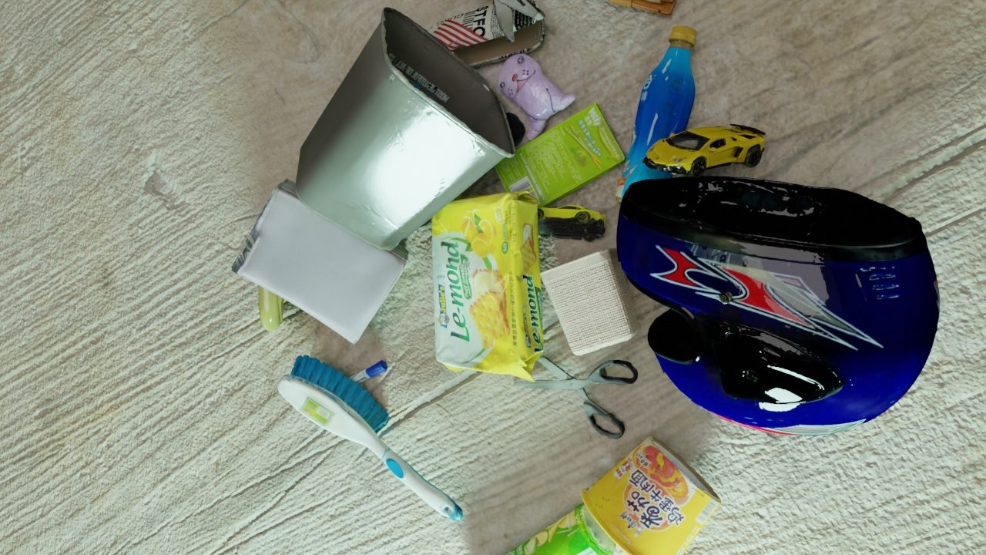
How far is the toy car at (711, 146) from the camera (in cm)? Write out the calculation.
Opposite edges: (643, 160), (764, 141)
Actual size across the line of sight ≈ 14.0 cm
Apparent size = √((764 - 643)² + (160 - 141)²) = 122 px
Focal length ≈ 710 px
Distance from the camera = focal length × actual size / apparent size = 710 × 14.0 / 122 = 81.5 cm
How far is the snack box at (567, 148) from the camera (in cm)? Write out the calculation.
Opposite edges: (506, 190), (611, 129)
Actual size across the line of sight ≈ 15.9 cm
Apparent size = √((611 - 506)² + (190 - 129)²) = 121 px
Distance from the camera = focal length × actual size / apparent size = 710 × 15.9 / 121 = 93.3 cm
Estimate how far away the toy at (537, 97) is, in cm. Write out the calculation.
Opposite edges: (503, 61), (554, 114)
Actual size across the line of sight ≈ 9.6 cm
Apparent size = √((554 - 503)² + (114 - 61)²) = 74 px
Distance from the camera = focal length × actual size / apparent size = 710 × 9.6 / 74 = 92.1 cm
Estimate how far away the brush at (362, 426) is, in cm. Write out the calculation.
Opposite edges: (278, 382), (463, 516)
Actual size across the line of sight ≈ 31.2 cm
Apparent size = √((463 - 278)² + (516 - 382)²) = 228 px
Distance from the camera = focal length × actual size / apparent size = 710 × 31.2 / 228 = 97.2 cm
